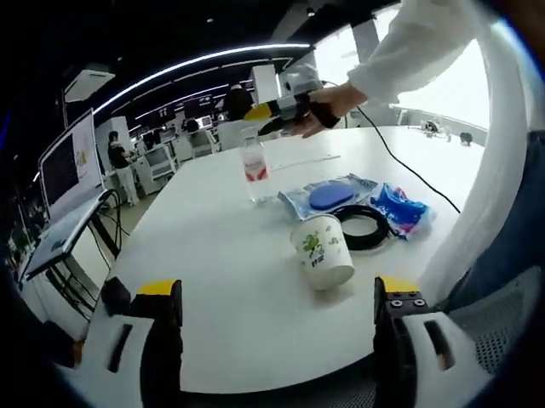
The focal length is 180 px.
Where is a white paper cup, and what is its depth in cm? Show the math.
Location: (317, 238)
Opposite edges: (299, 259), (345, 244)
Size in the image = sqrt((345 - 299)^2 + (259 - 244)^2) = 48 px
Real size: about 5.8 cm
Depth = focal length * real size / size in the image = 180 * 5.8 / 48 = 21.8 cm
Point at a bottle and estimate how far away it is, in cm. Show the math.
Location: (256, 170)
Opposite edges: (249, 129), (261, 199)
Size in the image = sqrt((261 - 249)^2 + (199 - 129)^2) = 71 px
Real size: about 15.7 cm
Depth = focal length * real size / size in the image = 180 * 15.7 / 71 = 39.8 cm
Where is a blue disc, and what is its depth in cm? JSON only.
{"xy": [326, 197], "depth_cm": 37.8}
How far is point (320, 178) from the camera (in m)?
0.50
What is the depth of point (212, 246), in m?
0.31
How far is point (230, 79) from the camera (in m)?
4.73
